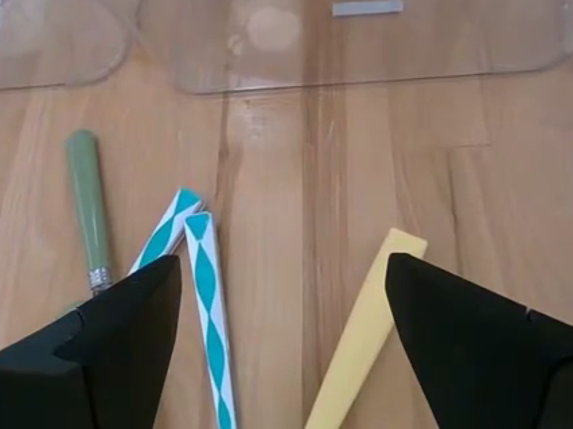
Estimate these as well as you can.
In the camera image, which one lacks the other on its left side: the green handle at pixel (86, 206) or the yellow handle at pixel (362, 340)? the green handle
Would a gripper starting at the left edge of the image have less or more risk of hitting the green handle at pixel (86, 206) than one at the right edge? more
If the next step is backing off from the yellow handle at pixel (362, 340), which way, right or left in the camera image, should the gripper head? left
